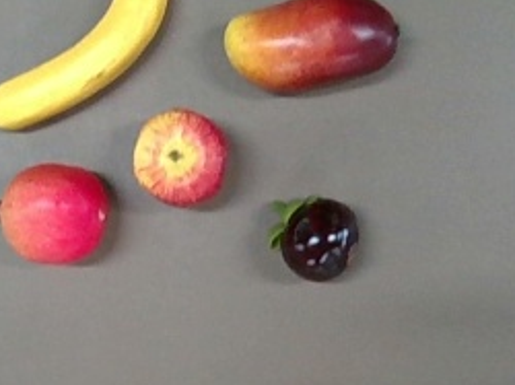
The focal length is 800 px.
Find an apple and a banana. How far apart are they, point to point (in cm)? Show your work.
Apple: pixel (182, 159), depth ≈ 56.2 cm
Banana: pixel (89, 44), depth ≈ 58.8 cm
Gap across the image ≈ 11.3 cm
Depth gap = 58.8 - 56.2 = 2.6 cm
Total distance = sqrt(gap across the image^2 + depth gap^2) = sqrt(11.3^2 + 2.6^2) = 11.6 cm
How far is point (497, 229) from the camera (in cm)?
61.1
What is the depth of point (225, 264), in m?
0.63
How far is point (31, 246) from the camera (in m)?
0.59
